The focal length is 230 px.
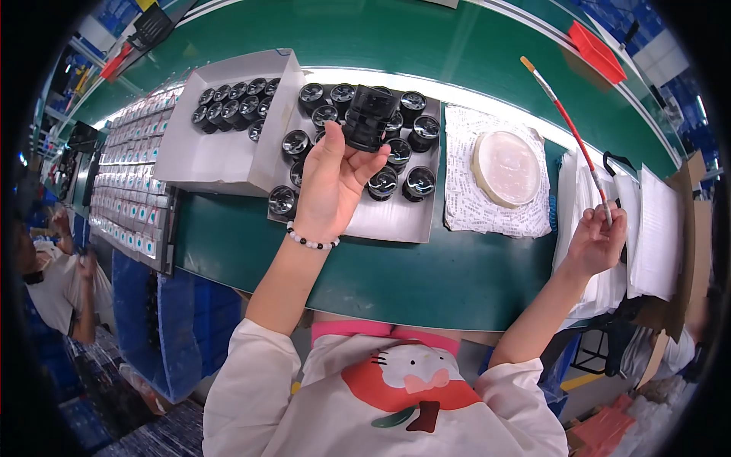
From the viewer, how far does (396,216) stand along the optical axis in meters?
0.31

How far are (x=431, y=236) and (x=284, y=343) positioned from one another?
0.798ft

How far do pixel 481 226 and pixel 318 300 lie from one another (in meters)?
0.25

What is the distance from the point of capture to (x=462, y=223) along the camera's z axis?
0.31m

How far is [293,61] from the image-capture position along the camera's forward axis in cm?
24.2

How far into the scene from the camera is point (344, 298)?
0.31 meters

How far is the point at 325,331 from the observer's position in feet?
1.61

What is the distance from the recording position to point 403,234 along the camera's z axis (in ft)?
1.00

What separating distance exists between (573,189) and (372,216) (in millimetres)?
328

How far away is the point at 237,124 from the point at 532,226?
499 millimetres

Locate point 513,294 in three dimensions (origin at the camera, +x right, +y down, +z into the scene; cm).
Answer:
(21.8, 9.6, 31.1)

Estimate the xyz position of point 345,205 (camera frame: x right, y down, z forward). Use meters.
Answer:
(-0.027, -0.025, 0.218)

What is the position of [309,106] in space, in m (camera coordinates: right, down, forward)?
(-0.090, -0.176, 0.284)

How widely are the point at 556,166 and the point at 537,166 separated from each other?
0.07m

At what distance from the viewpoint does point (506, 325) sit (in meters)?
0.31

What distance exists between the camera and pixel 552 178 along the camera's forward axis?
0.32 meters

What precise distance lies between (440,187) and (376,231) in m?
0.11

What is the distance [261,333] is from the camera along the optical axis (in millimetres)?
244
